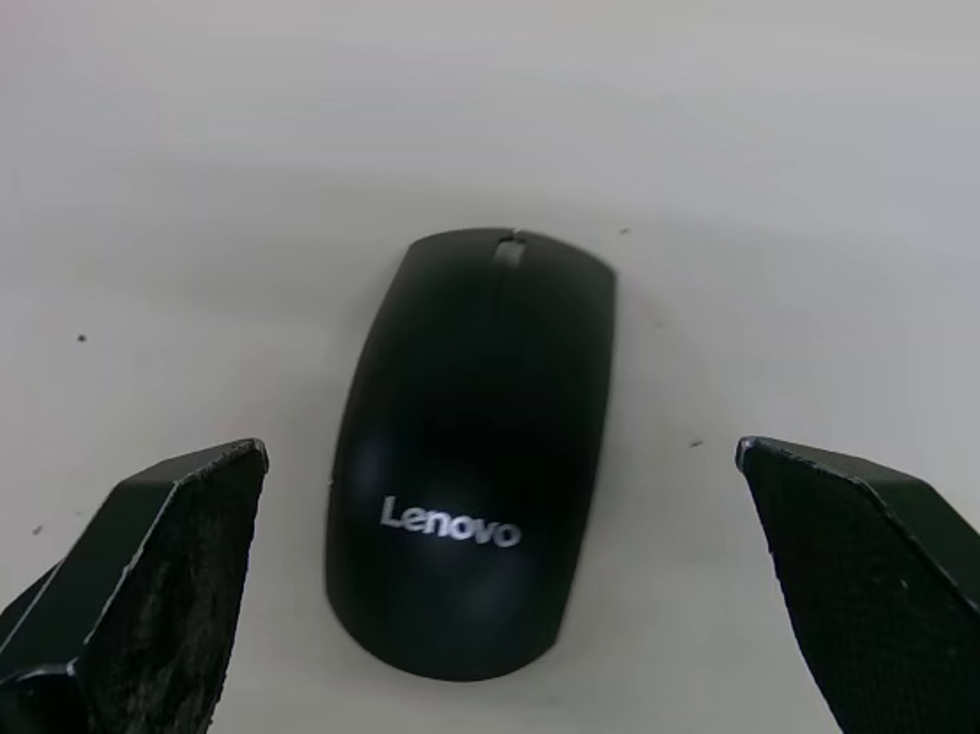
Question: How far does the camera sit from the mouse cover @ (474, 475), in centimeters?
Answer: About 13.1 cm.

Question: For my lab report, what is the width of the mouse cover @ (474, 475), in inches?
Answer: About 2.1 in.

